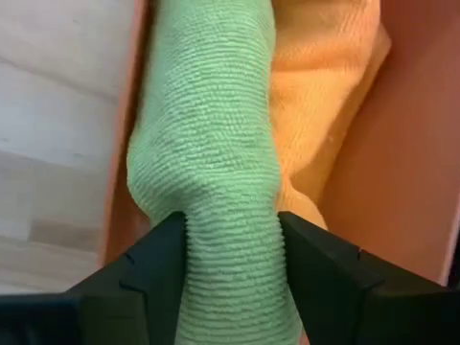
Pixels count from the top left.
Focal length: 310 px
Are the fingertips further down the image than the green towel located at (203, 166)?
Yes.
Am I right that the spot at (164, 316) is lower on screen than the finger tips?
Yes.
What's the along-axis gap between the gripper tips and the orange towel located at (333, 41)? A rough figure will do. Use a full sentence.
In the pointing direction, the distance still to close between the jaws and the orange towel located at (333, 41) is 7cm.
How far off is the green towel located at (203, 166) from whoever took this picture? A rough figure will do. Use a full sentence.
In this image, the depth of the green towel located at (203, 166) is roughly 10cm.
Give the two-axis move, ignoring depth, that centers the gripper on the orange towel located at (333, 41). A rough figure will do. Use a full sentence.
Getting the TCP in line with the orange towel located at (333, 41) takes 5cm right and 6cm up.
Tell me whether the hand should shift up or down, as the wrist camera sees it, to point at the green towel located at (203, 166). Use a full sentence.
In my own camera frame, to point at the green towel located at (203, 166) I have to go up.
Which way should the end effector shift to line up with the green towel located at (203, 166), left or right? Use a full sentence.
To center on the green towel located at (203, 166), the arm must translate left.
